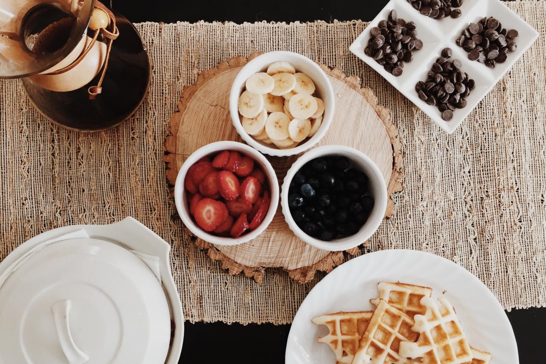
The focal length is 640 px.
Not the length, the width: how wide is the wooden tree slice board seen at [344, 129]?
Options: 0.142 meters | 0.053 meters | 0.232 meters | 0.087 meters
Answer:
0.232 meters
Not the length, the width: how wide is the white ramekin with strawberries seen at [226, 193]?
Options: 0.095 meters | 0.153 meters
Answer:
0.095 meters
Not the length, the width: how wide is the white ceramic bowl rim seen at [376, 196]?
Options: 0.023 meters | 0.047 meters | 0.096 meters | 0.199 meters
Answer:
0.096 meters
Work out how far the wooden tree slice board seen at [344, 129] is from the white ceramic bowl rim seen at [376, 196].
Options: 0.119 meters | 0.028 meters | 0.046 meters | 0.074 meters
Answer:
0.074 meters
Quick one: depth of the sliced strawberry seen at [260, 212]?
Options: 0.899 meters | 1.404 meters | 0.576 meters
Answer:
0.576 meters
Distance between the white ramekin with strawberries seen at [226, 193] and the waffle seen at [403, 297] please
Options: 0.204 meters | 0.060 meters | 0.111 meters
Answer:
0.204 meters
